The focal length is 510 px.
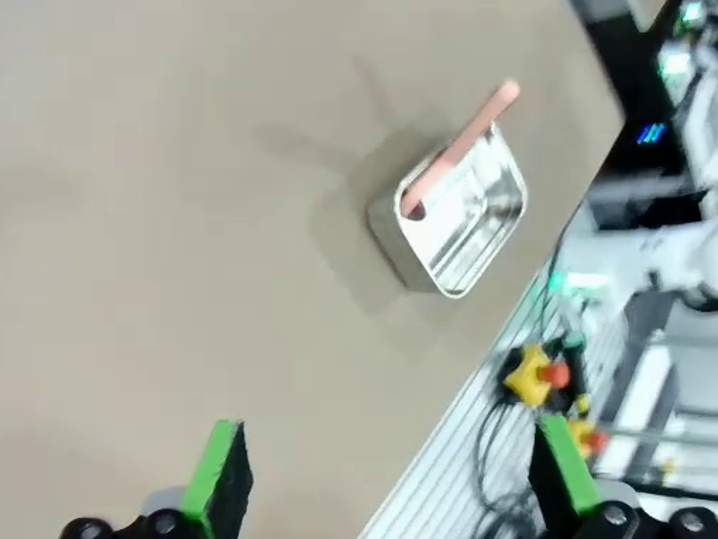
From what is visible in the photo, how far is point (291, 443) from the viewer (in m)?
0.424

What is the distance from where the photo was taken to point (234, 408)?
0.397 metres

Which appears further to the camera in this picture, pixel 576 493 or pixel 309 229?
pixel 309 229

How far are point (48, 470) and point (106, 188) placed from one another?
0.210m

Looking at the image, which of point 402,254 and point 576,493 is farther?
point 402,254

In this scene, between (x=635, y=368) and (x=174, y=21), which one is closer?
(x=174, y=21)

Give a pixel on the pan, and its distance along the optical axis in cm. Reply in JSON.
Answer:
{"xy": [449, 210], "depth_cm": 55.8}

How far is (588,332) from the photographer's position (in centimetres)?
100.1

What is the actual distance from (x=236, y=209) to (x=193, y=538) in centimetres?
34.2

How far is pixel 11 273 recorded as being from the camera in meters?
0.299

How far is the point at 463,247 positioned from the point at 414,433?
20.6 centimetres

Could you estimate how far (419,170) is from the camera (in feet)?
1.530

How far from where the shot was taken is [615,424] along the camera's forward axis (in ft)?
3.364

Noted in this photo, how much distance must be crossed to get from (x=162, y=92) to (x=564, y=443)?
0.377m

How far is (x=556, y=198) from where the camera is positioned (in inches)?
27.71

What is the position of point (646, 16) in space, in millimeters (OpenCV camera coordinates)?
(1035, -941, 1507)

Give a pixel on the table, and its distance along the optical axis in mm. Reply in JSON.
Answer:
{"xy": [147, 154], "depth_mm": 363}

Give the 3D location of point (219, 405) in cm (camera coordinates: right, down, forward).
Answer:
(-11.2, 10.7, 38.8)

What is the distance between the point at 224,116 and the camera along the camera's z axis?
0.403 meters
